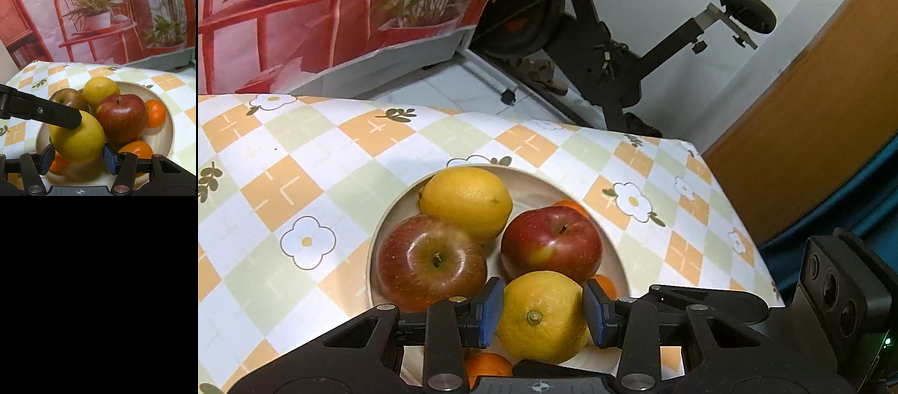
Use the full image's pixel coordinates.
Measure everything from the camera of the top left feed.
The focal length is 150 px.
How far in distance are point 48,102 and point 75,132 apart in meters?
0.035

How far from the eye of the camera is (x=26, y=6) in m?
0.562

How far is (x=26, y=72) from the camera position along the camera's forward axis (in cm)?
49.3

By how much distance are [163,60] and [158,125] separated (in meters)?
0.911

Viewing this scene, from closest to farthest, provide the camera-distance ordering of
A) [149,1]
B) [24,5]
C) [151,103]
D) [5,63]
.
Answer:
[151,103] → [24,5] → [149,1] → [5,63]

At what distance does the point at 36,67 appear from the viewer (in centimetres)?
50.8

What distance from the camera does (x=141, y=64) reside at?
3.038 ft

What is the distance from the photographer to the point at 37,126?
26.0cm

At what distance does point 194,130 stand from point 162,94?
91mm

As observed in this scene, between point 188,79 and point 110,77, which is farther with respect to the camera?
point 110,77

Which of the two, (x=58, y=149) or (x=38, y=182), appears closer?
(x=38, y=182)

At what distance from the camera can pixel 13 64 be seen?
1016mm

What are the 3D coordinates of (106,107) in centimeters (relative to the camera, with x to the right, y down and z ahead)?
(1.0, 1.0, 16.4)

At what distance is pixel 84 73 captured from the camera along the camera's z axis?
36.7 centimetres

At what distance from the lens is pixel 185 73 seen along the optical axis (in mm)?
1002

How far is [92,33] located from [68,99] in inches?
25.57

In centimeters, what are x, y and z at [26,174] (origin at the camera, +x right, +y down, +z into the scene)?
(-3.6, 3.9, 6.0)

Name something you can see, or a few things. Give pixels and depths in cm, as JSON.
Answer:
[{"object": "bowl", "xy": [166, 132], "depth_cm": 16.8}]
